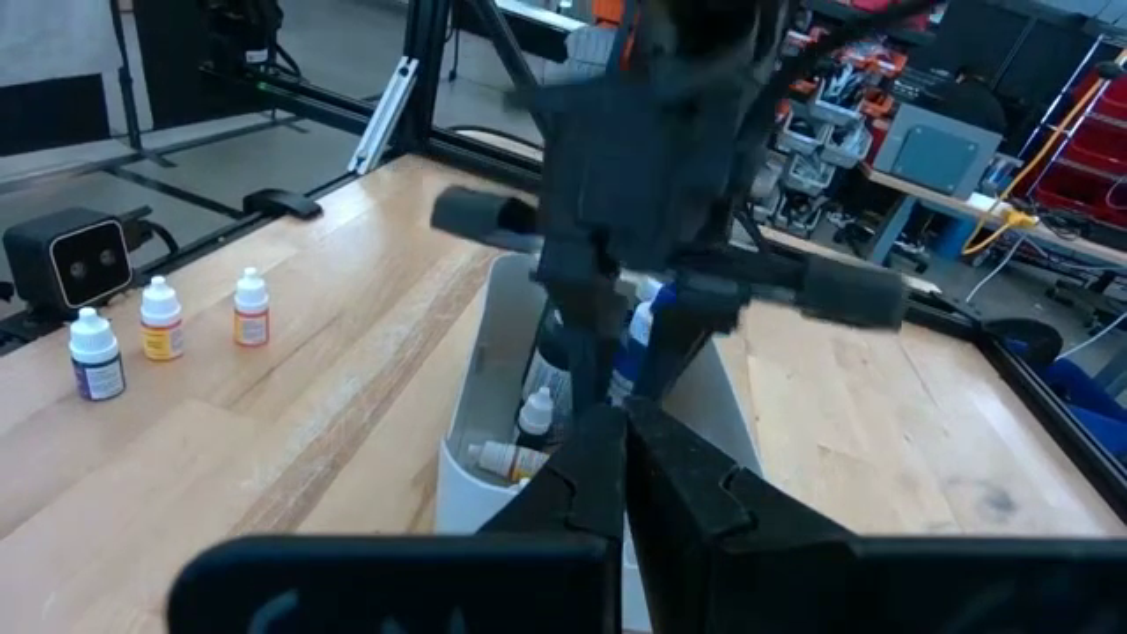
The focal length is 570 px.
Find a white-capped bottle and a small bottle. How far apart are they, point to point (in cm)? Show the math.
White-capped bottle: at (252, 300), depth: about 32.8 cm
Small bottle: at (95, 354), depth: about 26.8 cm
Gap across the image: about 5.1 cm
Depth gap = 32.8 - 26.8 = 6.0 cm
Total distance = sqrt(gap across the image^2 + depth gap^2) = sqrt(5.1^2 + 6.0^2) = 7.9 cm
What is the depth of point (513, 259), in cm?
34.9
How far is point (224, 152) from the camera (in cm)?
244.3
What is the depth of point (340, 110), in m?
0.704
